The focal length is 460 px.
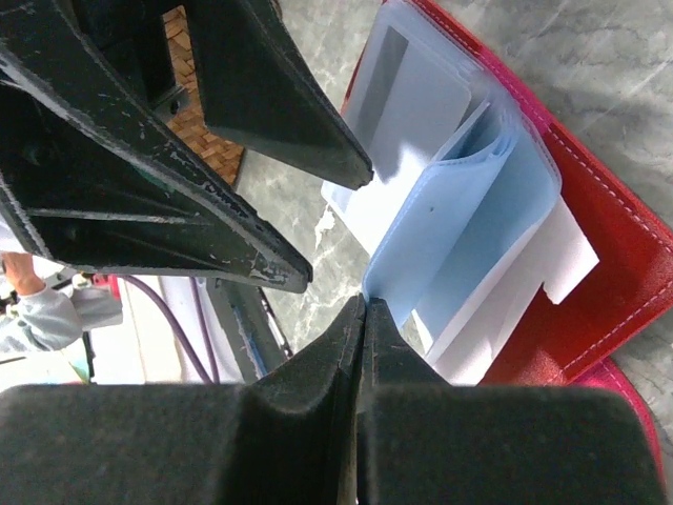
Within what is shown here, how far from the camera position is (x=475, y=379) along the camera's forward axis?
0.160 meters

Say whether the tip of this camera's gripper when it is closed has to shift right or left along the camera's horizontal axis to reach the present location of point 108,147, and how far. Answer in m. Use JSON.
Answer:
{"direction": "left", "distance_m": 0.066}

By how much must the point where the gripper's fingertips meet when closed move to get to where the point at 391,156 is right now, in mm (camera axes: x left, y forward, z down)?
(-12, 33, -57)

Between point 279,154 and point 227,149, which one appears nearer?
point 279,154

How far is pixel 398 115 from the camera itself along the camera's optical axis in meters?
0.174

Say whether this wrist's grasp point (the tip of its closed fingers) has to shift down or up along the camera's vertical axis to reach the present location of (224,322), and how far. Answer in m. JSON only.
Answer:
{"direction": "down", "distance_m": 0.057}

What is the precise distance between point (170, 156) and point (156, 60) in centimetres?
7.5

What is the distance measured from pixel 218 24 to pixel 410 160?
0.083 metres

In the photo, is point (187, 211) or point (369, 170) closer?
point (187, 211)

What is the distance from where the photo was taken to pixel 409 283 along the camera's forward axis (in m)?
0.145

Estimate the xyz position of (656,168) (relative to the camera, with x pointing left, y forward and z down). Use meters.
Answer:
(-0.083, 0.109, -0.022)

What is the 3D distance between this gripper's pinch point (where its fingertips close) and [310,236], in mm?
154

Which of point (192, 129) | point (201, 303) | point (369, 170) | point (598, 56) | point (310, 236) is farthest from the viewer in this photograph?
point (201, 303)

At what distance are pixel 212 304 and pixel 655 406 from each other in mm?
481

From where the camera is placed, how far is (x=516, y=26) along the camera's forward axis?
0.140 metres

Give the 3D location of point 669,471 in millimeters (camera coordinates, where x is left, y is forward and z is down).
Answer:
(-92, 116, 61)

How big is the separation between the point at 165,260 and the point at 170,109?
0.074 metres

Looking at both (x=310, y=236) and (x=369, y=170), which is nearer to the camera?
(x=369, y=170)

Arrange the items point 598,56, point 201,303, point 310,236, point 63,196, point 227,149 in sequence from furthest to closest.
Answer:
point 201,303 → point 227,149 → point 310,236 → point 63,196 → point 598,56

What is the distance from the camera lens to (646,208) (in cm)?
11.1

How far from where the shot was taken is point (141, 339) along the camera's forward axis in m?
0.802

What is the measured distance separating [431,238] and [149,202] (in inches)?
3.31

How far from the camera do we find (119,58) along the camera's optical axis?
154 millimetres

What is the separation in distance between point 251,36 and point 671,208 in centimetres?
14.1

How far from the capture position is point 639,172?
11.3 centimetres

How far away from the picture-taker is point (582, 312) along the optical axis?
129mm

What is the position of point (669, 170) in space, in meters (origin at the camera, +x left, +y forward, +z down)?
(-0.084, 0.107, -0.021)
